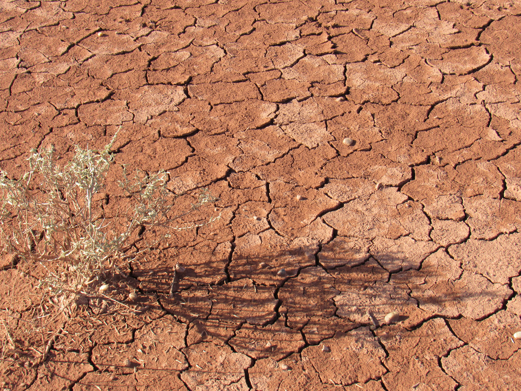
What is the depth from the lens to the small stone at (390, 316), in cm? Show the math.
Edges: (384, 320), (399, 314)
Actual size parallel to the image plane ≈ 8.7 cm
Apparent size = √((399 − 384)² + (320 − 314)²) = 16 px
Focal length ≈ 460 px
Depth = focal length × actual size / apparent size = 460 × 8.7 / 16 = 250.1 cm
